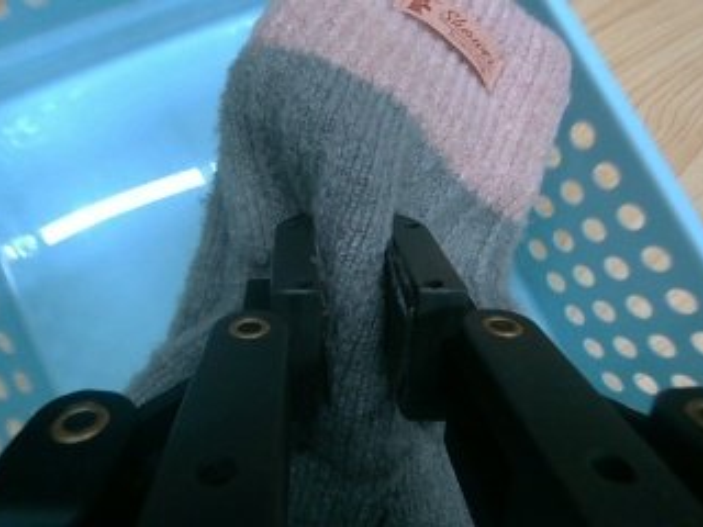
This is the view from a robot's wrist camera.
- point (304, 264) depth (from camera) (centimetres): 9
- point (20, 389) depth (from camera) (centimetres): 15
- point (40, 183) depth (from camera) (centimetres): 18
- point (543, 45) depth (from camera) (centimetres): 13
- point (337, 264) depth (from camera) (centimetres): 10
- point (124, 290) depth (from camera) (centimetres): 18
